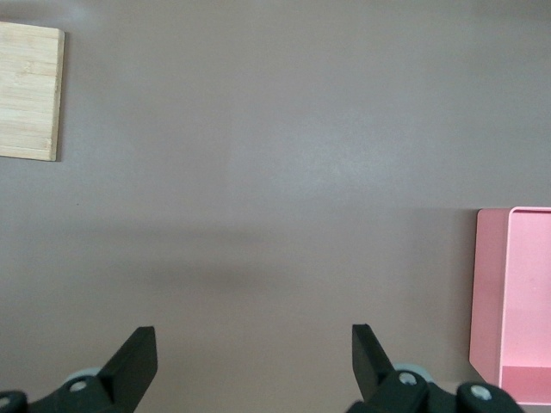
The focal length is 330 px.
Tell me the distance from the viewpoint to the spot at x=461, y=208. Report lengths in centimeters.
61.5 centimeters.

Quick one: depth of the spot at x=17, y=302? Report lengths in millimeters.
633 millimeters.

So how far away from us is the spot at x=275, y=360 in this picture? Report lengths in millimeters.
633 millimeters.

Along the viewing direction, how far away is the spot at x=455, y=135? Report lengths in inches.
24.0 inches.

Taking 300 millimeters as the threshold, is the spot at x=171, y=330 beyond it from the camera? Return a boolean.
True

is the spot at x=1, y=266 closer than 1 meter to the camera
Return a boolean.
True

